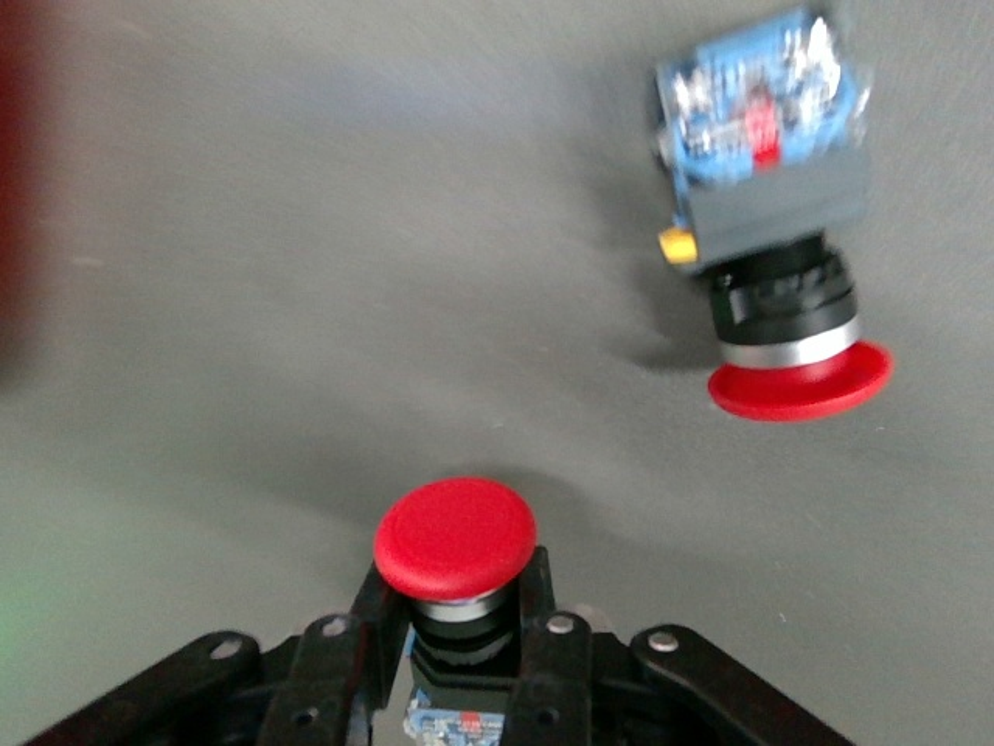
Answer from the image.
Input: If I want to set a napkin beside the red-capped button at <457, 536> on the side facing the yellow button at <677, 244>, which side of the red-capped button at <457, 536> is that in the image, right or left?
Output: right
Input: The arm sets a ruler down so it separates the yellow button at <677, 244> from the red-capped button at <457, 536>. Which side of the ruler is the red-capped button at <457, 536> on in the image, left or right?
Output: left
